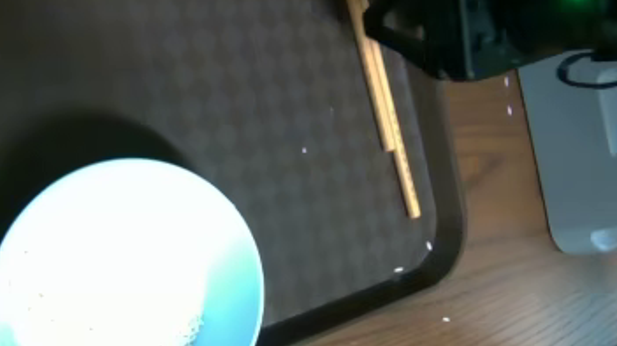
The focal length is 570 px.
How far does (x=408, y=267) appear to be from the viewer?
384 millimetres

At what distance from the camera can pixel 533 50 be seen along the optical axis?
10.70 inches

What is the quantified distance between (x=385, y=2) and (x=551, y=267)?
10.74 inches

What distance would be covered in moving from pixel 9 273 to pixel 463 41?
8.55 inches

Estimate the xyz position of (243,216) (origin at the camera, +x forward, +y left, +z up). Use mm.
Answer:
(318, 37, -25)

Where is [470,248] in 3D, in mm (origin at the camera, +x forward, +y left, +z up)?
(423, -116, -56)

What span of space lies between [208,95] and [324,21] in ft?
0.318

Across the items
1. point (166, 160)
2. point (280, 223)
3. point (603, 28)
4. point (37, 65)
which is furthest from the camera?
point (280, 223)

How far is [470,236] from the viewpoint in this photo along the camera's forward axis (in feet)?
1.393

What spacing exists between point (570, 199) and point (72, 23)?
377mm

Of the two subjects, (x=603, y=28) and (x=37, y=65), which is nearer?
(x=603, y=28)

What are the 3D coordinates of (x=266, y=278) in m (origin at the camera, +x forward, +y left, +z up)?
(0.321, 0.025, -0.060)

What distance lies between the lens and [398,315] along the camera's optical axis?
14.88 inches

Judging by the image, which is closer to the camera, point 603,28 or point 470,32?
point 603,28

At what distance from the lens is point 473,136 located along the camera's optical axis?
43.8cm

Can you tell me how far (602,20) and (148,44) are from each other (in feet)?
0.680

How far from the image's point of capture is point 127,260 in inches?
10.47

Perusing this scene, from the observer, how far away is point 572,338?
483 millimetres

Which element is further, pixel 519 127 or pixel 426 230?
pixel 519 127

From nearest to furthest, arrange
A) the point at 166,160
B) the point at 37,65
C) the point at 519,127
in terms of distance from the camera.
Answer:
the point at 37,65 → the point at 166,160 → the point at 519,127

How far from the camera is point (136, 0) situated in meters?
0.297

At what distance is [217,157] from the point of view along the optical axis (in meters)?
0.313

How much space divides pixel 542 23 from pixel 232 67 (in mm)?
157
